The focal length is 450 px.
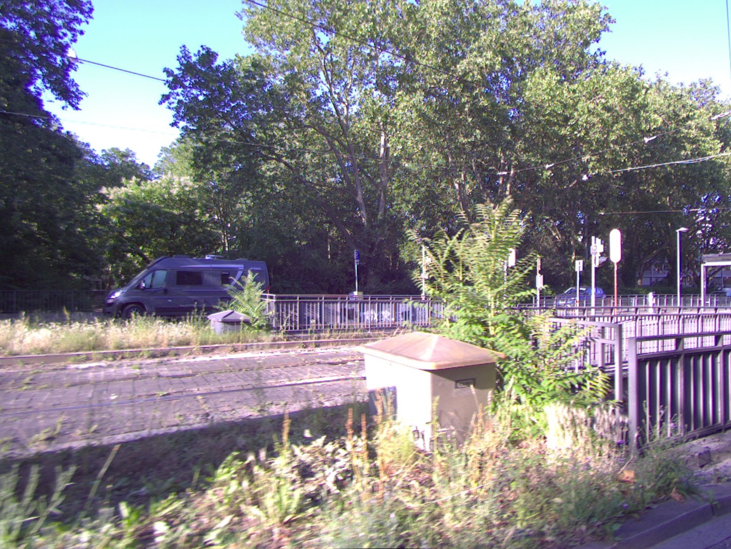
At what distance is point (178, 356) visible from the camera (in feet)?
31.7

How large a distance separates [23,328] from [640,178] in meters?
44.8

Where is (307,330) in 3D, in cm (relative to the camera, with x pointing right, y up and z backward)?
(-181, -169, -1426)

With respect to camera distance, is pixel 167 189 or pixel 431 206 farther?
pixel 167 189

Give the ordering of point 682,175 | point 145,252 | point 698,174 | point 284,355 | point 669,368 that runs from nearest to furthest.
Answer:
point 669,368
point 284,355
point 698,174
point 682,175
point 145,252

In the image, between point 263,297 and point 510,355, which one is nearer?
point 510,355

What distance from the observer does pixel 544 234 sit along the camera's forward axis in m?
39.2

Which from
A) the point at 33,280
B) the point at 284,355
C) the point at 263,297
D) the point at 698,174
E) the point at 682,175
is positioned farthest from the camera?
the point at 682,175

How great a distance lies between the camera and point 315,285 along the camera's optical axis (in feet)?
91.9

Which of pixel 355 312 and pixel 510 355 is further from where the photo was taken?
pixel 355 312

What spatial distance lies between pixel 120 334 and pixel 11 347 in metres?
1.94

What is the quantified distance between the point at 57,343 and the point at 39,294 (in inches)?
628

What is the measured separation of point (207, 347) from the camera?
403 inches

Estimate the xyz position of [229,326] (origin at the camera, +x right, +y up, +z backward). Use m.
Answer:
(-3.30, -1.22, -11.12)

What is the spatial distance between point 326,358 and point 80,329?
6.17 m

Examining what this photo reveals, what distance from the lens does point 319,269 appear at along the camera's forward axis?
1101 inches

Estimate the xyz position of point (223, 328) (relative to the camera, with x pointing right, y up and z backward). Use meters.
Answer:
(-3.43, -1.25, -11.04)

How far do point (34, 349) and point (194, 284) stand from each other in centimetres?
885

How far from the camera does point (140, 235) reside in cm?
4766

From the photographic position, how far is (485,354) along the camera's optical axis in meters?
3.98

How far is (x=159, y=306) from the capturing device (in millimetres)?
17218

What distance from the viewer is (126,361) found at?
8952 mm

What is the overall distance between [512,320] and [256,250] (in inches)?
860
